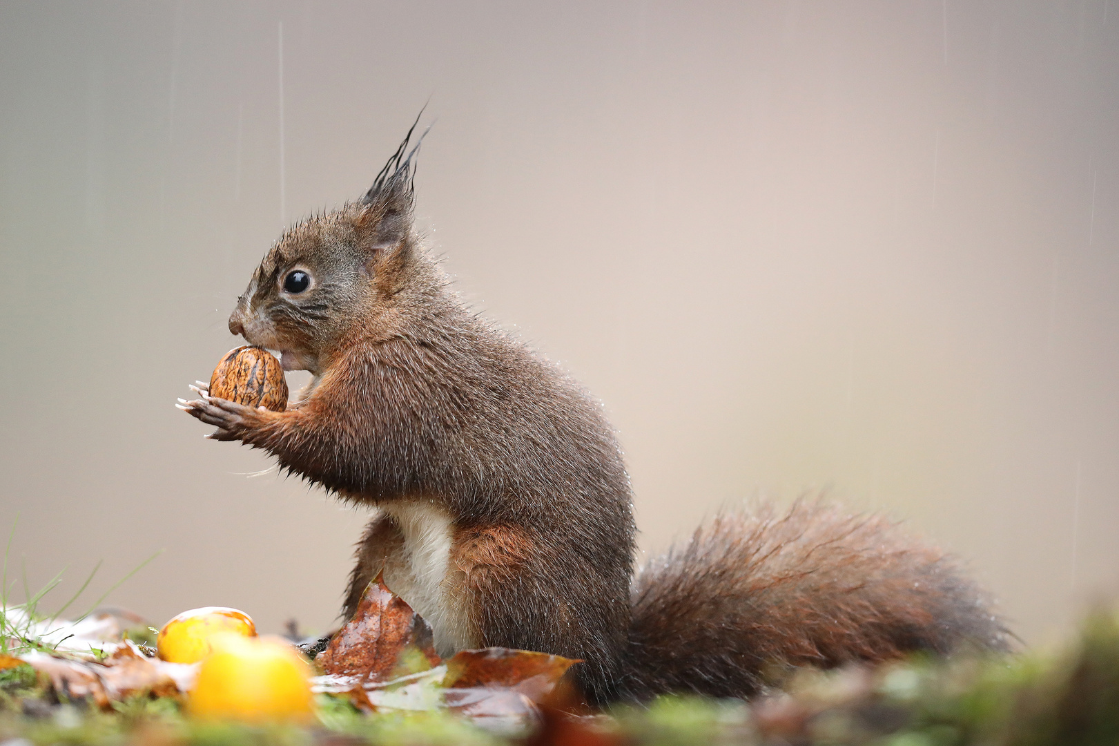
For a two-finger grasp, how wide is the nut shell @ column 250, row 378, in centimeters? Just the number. 3
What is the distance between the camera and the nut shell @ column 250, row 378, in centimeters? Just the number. 54
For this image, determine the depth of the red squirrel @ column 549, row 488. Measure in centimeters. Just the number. 51
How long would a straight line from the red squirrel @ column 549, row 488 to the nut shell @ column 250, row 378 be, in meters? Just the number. 0.14
